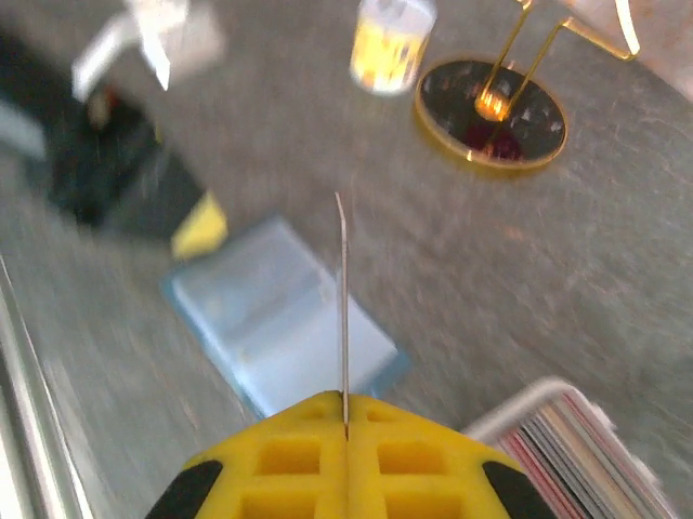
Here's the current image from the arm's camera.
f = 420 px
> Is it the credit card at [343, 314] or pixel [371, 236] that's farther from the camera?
pixel [371, 236]
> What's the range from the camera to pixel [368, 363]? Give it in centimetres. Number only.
28.9
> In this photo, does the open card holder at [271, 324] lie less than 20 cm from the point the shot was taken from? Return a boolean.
False
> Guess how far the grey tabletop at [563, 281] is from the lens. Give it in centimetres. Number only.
35.0
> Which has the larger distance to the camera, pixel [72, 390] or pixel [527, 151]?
pixel [527, 151]
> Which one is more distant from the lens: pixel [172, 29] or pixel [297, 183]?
pixel [297, 183]
